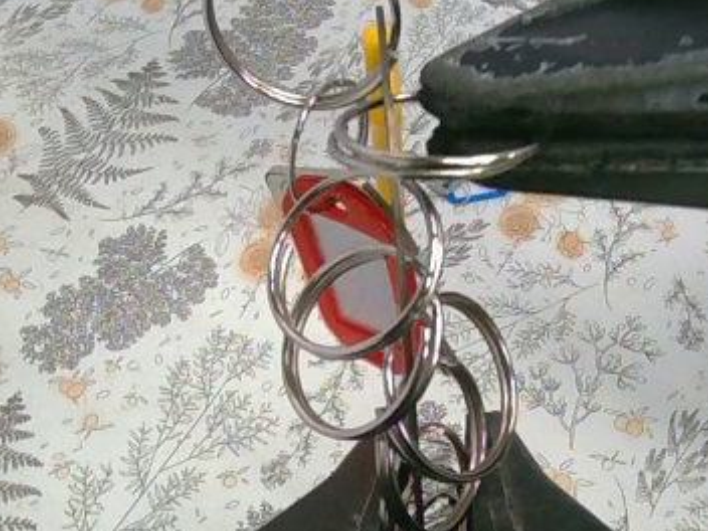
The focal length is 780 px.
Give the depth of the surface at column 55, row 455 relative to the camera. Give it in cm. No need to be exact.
It's about 48 centimeters away.
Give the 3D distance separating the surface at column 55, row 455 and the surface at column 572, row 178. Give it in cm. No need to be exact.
roughly 46 centimeters
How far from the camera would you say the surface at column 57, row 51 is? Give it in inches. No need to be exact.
Roughly 26 inches.
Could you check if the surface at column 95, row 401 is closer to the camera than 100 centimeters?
Yes.
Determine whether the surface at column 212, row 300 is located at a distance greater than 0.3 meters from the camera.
Yes.
